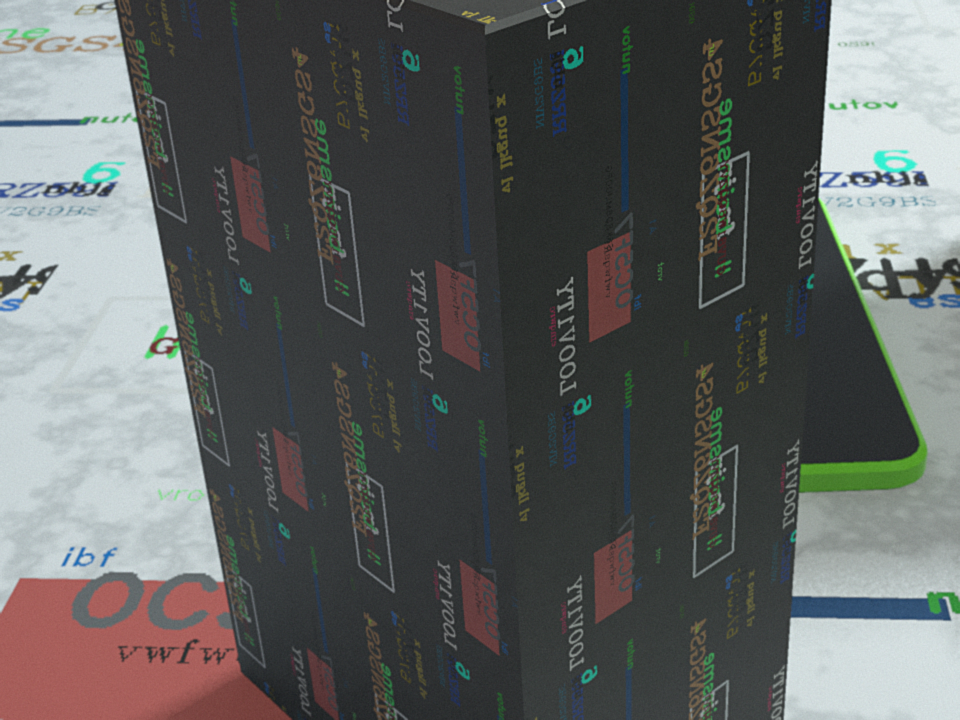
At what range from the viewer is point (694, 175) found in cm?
20.4

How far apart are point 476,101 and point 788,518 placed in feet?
0.367

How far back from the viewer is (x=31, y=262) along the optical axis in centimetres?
49.0

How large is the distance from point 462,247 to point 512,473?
3.3 centimetres

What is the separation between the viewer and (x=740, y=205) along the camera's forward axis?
214 millimetres

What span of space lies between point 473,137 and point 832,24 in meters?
0.504

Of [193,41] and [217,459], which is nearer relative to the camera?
[193,41]

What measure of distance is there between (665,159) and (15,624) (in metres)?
0.206

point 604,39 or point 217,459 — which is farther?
point 217,459

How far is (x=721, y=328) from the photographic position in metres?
0.222

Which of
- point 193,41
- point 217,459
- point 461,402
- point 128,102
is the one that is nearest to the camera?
point 461,402

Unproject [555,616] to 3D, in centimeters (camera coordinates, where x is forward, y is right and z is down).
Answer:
(22.1, 1.1, 3.8)

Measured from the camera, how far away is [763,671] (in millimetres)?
270

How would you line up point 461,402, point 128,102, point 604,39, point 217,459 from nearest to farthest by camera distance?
point 604,39
point 461,402
point 217,459
point 128,102

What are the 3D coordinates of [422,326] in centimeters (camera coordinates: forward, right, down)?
(20.5, -0.8, -0.5)

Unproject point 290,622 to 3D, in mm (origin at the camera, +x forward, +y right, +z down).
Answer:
(283, -36, 50)

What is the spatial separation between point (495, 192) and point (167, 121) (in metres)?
0.083

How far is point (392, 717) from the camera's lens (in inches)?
10.36

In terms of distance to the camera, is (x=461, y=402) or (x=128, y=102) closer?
(x=461, y=402)

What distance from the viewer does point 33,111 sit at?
609mm

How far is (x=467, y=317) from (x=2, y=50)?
546mm

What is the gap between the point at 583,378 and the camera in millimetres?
204

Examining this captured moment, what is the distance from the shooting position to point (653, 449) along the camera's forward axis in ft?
0.727
